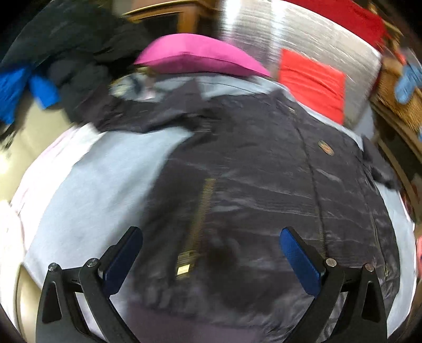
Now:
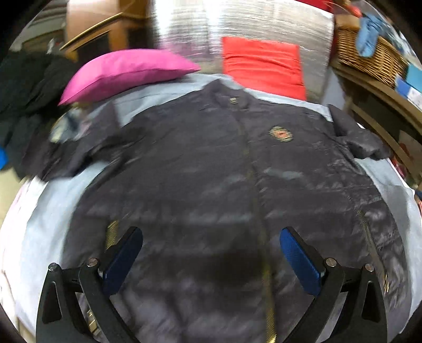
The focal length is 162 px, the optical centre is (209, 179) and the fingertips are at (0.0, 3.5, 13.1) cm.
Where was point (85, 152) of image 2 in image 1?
[177, 114]
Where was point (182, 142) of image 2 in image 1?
[257, 132]
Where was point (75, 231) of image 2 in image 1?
[168, 177]
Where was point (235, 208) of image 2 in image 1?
[301, 189]
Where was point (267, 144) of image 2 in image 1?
[317, 153]
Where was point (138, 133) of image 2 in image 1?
[221, 114]
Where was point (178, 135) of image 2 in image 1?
[252, 126]
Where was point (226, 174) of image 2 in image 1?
[293, 166]
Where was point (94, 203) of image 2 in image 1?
[190, 158]
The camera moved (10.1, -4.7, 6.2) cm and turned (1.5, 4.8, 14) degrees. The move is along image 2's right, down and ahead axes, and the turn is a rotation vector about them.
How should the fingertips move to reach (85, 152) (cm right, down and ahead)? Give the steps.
Match in image 1: (177, 114)
Lens distortion: too large to triangulate
Depth by eye ≈ 22.1 cm
Right of the camera ≈ -22.0 cm
Down from the camera ≈ -4.8 cm
Offset = (right, down, depth) - fingertips = (-22.0, -4.8, 22.1) - (0.0, 3.5, 13.1) = (-22.0, -8.3, 9.0) cm
Would closing now pinch that exact spot? no
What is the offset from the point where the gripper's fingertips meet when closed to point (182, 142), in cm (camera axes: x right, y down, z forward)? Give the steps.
Match in image 1: (257, 132)
Lens distortion: too large to triangulate
Depth by eye ≈ 28.1 cm
Right of the camera ≈ -4.8 cm
Down from the camera ≈ -6.6 cm
Offset = (right, down, depth) - fingertips = (-4.8, -6.6, 28.1) - (0.0, 3.5, 13.1) = (-4.8, -10.1, 15.0) cm
Would closing now pinch that exact spot? no
